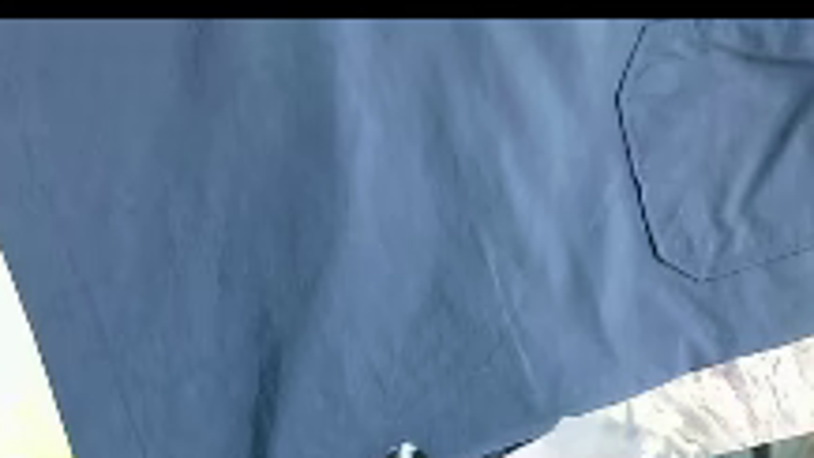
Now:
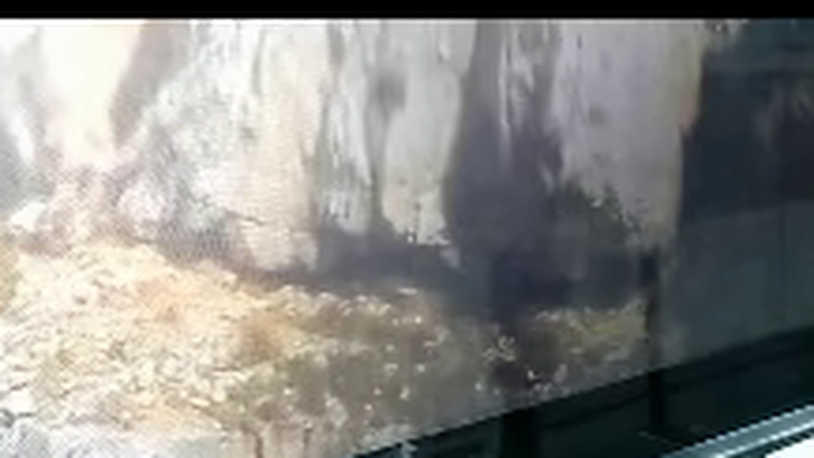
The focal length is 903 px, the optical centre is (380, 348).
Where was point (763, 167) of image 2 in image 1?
out of view
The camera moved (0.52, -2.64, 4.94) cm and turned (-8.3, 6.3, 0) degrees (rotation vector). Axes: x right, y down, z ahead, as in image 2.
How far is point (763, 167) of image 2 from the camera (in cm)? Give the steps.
In image 1: out of view, so can't triangulate
Estimated depth ≈ 40.3 cm
